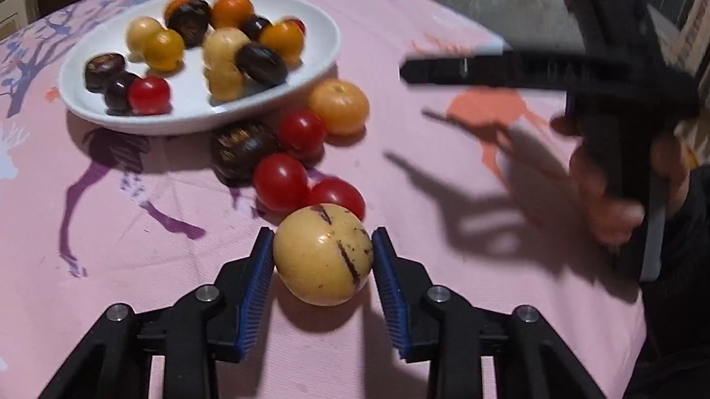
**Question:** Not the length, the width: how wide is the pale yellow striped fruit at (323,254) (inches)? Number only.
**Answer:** 1.4

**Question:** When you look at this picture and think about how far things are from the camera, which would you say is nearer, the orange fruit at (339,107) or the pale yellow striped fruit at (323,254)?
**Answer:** pale yellow striped fruit

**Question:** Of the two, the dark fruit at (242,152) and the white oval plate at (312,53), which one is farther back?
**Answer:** white oval plate

